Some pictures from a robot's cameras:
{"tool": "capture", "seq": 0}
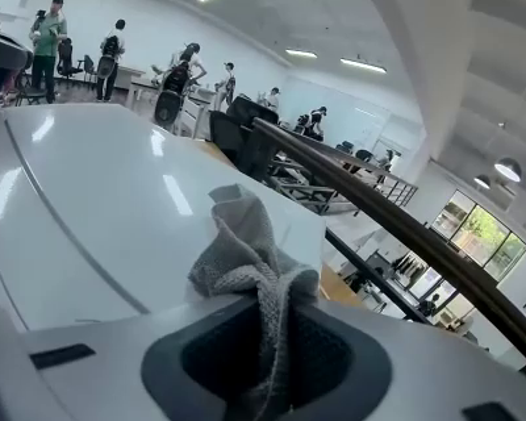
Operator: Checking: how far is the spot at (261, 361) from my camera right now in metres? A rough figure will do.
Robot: 0.1
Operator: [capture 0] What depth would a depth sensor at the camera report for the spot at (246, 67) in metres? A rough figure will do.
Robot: 5.0
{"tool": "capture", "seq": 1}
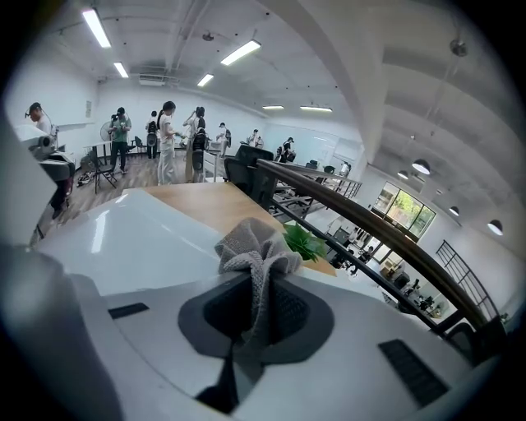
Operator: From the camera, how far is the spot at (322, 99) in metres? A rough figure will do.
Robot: 3.5
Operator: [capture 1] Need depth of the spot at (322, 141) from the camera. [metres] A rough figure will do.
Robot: 4.3
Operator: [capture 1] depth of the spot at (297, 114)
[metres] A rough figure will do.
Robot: 4.5
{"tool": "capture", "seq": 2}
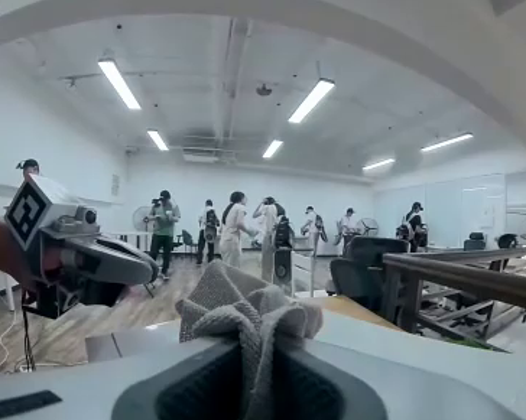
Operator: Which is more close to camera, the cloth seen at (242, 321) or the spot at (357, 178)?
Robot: cloth seen at (242, 321)
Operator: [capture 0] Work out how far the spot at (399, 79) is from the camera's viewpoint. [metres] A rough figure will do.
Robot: 3.5
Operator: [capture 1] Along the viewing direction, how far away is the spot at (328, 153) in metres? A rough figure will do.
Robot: 4.3
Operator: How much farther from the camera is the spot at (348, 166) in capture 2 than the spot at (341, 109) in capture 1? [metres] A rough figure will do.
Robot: 2.5
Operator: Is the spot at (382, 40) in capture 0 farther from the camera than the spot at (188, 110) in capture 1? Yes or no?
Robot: no
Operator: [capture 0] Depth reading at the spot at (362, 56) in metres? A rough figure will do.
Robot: 3.7
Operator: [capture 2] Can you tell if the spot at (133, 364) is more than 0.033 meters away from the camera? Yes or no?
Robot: yes
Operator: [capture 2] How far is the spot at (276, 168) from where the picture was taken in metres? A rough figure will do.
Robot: 5.7
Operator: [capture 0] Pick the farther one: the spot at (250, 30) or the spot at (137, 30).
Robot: spot at (250, 30)
